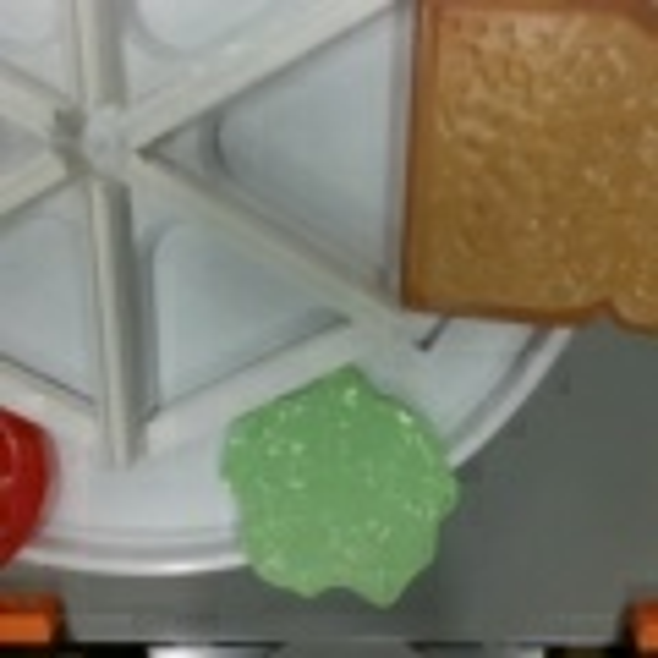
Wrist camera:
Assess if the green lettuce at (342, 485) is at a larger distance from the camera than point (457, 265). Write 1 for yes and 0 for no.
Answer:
1
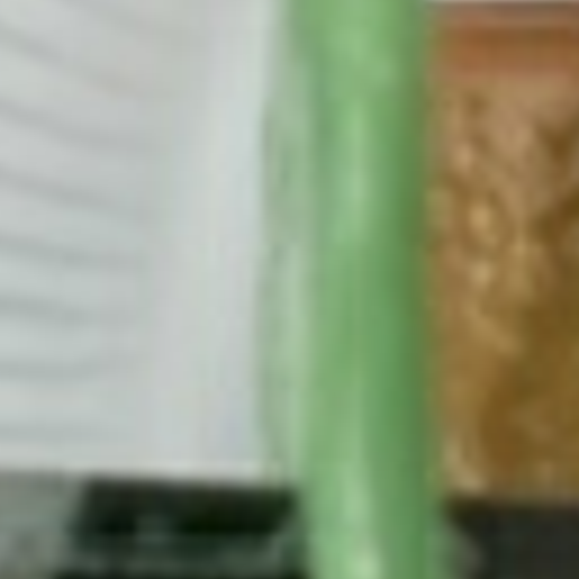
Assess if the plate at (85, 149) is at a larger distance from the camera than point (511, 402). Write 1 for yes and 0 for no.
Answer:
1
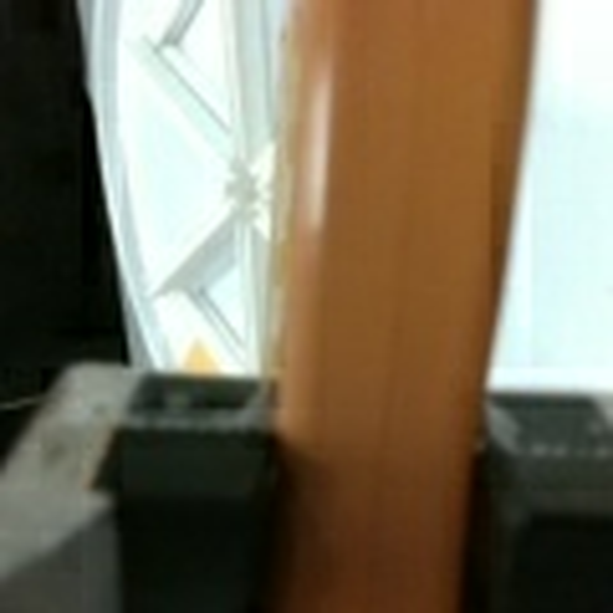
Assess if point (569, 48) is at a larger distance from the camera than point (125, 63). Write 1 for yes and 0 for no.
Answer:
0
